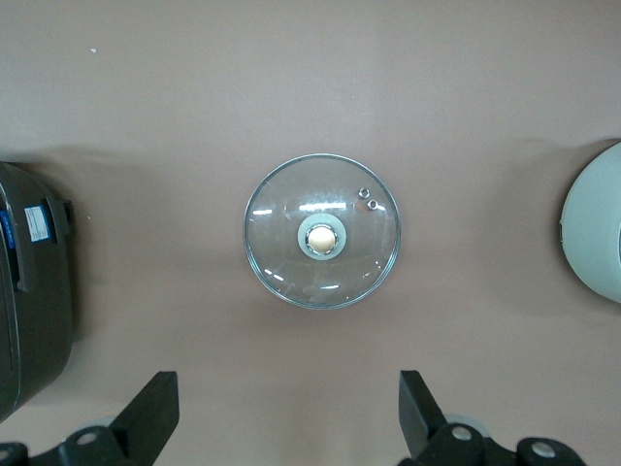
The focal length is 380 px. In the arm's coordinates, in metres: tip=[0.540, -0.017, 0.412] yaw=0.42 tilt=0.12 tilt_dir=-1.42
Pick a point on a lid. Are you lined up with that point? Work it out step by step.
Lid: at (322, 227)
Spot straight below the gripper: (314, 229)
Offset right in the image: about 0.012 m
Offset up in the image: about 0.002 m
Image right, in the arm's axes = (cos(yaw), sin(yaw)) = (cos(0.42), sin(0.42)) = (0.913, 0.408)
Image up, in the arm's axes = (-sin(yaw), cos(yaw)) = (-0.408, 0.913)
Move = offset right * image right + offset up * image up = 0.012 * (0.913, 0.408) + 0.002 * (-0.408, 0.913) = (0.010, 0.007) m
Target = tip + move = (0.540, -0.017) + (0.010, 0.007) = (0.550, -0.010) m
Distance to move = sqrt(0.010^2 + 0.007^2) = 0.012 m
Lined up (within 0.02 m)? 0.012 < 0.02, so yes
